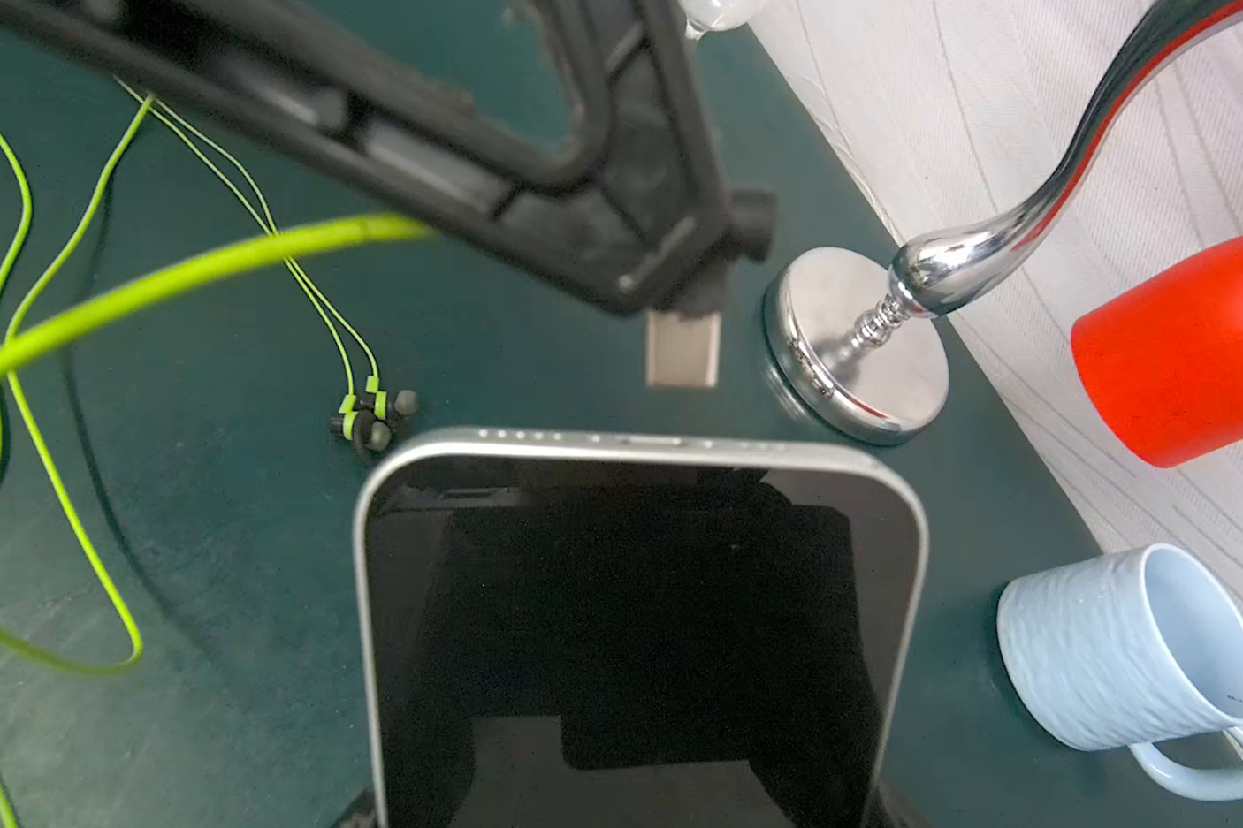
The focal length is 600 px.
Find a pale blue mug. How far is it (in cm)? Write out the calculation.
Pixel: (1127, 644)
Opposite edges: (1109, 554), (1160, 784)
Size in pixels = sqrt((1160 - 1109)**2 + (784 - 554)**2) = 236 px
Real size ~ 13.5 cm
Distance = focal length * real size / size in pixels = 600 * 13.5 / 236 = 34.3 cm
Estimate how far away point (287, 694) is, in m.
0.231
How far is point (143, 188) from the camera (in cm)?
29.2
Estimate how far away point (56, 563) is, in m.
0.219
